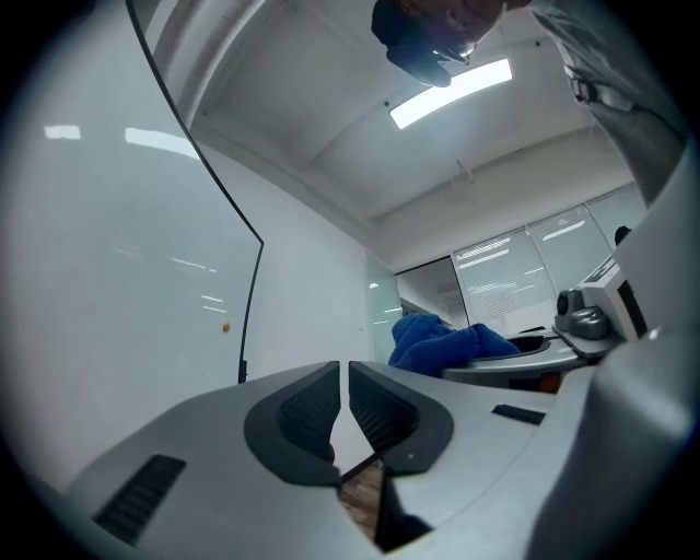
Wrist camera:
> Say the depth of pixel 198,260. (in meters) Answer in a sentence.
Measured from the camera, pixel 198,260 is 0.414 meters away.
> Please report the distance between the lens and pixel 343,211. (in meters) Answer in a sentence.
The range from the camera to pixel 343,211 is 2.354 meters.
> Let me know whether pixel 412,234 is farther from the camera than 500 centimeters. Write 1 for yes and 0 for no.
0
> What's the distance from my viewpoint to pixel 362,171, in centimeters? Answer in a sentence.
The depth of pixel 362,171 is 210.4 centimeters.
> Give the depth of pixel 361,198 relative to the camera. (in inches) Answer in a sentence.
Seen from the camera, pixel 361,198 lies at a depth of 101.2 inches.
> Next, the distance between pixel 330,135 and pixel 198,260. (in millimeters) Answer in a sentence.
Pixel 198,260 lies at a distance from pixel 330,135 of about 1950 millimeters.
